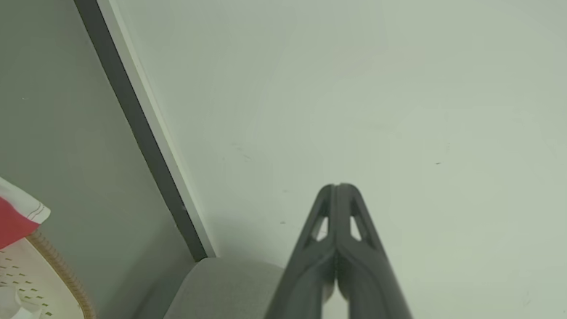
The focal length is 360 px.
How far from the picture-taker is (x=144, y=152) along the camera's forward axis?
0.74 meters

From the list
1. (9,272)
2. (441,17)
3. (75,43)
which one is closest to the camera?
(9,272)

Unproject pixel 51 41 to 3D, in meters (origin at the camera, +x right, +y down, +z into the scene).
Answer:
(-0.365, -0.186, 0.609)

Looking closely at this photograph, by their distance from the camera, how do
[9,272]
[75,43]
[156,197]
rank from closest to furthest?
1. [9,272]
2. [75,43]
3. [156,197]

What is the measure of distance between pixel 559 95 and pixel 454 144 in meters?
0.19

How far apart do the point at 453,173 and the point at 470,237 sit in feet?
0.58

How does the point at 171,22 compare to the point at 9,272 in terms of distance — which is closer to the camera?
the point at 9,272

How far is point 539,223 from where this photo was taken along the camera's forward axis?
2.186 ft

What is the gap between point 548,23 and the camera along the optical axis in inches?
19.56

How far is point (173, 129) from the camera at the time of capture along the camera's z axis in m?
0.70

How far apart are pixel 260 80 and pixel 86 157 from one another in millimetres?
332

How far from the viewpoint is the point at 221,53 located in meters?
0.61

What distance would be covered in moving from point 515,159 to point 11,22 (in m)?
0.85

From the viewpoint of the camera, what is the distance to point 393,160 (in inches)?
26.02

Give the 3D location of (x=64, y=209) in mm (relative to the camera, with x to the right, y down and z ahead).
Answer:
(-353, 82, 610)

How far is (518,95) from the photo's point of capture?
556mm

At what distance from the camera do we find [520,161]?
2.008 ft

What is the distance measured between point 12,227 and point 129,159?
0.43 meters

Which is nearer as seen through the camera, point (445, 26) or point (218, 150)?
point (445, 26)

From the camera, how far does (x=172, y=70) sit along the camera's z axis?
643mm

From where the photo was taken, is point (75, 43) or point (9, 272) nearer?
point (9, 272)

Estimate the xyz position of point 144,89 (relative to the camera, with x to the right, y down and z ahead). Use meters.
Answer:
(-0.244, -0.125, 0.670)

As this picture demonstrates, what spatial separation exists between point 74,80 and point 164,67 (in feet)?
0.51
